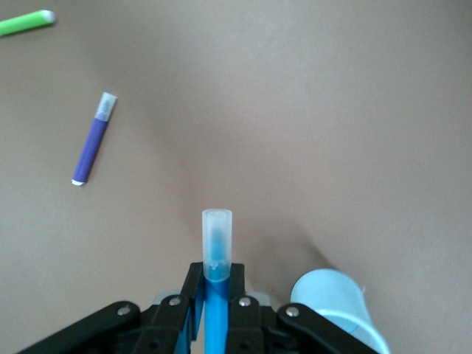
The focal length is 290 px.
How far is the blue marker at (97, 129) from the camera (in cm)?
39.2
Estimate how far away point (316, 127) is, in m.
0.315
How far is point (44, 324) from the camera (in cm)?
43.3
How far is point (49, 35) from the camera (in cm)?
39.5
